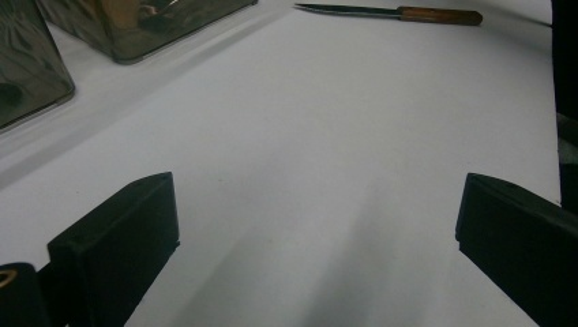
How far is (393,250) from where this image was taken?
13.9 cm

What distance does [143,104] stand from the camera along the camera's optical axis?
0.172 m

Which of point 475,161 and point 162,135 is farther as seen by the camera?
point 475,161

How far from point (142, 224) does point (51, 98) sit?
0.134 m

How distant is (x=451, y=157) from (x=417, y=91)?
0.209 feet

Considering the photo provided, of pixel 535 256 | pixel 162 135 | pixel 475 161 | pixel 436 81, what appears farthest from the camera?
pixel 436 81

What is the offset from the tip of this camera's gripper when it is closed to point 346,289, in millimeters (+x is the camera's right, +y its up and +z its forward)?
(15, -46, 11)

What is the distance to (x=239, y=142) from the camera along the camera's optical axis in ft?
0.542

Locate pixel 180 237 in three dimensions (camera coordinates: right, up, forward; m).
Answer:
(-0.047, -0.032, 0.127)

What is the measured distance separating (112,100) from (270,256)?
128 millimetres

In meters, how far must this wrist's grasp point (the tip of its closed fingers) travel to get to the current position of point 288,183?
0.041

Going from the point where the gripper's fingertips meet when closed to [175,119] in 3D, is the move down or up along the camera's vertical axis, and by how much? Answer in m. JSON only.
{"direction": "up", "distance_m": 0.033}

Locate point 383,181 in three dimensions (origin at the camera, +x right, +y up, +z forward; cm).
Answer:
(5.2, -1.0, 16.4)

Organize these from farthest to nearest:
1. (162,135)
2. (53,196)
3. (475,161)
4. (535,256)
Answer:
(475,161), (162,135), (53,196), (535,256)

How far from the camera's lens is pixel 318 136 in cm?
17.7

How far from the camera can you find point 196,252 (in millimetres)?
124

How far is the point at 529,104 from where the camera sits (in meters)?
0.238

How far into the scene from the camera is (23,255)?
4.39 inches

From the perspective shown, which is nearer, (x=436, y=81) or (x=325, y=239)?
(x=325, y=239)

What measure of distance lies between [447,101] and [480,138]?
1.50 inches

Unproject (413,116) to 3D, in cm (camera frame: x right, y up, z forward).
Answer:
(8.6, 3.3, 20.4)

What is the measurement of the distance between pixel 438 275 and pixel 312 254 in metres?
0.059

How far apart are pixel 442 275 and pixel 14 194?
19.3 centimetres

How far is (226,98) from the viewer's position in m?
0.186

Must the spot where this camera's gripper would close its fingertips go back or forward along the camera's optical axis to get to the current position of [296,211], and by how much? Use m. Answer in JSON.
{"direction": "forward", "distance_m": 0.030}

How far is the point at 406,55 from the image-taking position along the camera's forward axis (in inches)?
10.09
